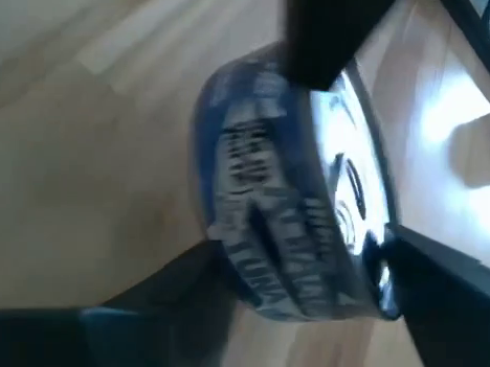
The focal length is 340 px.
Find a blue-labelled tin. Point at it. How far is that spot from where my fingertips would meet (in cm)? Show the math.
Where the fingertips would meet: at (319, 238), depth ≈ 10.9 cm
Blue-labelled tin: at (301, 214), depth ≈ 6.7 cm
Ahead = object depth − fingertip depth = 6.7 − 10.9 = -4.2 cm
Right of the fingertips ≈ -0.8 cm
Down from the fingertips ≈ -1.2 cm
Total distance = √(ahead² + right² + down²) = √((-4.2)² + (-0.8)² + (-1.2)²) = 4.4 cm
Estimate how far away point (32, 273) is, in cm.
9.4
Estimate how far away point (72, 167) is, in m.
0.107
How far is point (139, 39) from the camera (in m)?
0.133
